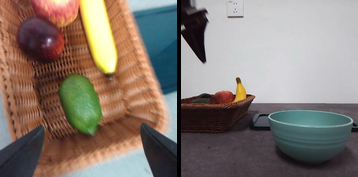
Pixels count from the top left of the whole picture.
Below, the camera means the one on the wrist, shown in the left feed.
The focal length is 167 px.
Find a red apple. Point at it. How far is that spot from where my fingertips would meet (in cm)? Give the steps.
Where the fingertips would meet: at (94, 129), depth ≈ 12.3 cm
Red apple: at (55, 9), depth ≈ 23.1 cm
Ahead = object depth − fingertip depth = 23.1 − 12.3 = 10.8 cm
Right of the fingertips ≈ -5.3 cm
Down from the fingertips ≈ -13.9 cm
Distance = √(ahead² + right² + down²) = √(10.8² + (-5.3)² + (-13.9)²) = 18.4 cm
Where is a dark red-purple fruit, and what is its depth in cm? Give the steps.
Location: (40, 38)
Edge pixels: (30, 57), (50, 22)
Size in the image = √((50 − 30)² + (57 − 22)²) = 40 px
Physical size ≈ 5.4 cm
Depth = focal length × physical size ÷ size in the image = 167 × 5.4 ÷ 40 = 22.5 cm
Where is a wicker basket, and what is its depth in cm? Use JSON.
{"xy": [9, 92], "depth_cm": 20.6}
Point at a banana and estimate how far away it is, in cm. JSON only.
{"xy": [97, 37], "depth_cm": 25.2}
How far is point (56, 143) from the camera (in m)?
0.24
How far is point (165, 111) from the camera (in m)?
0.23
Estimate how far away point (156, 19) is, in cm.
32.7
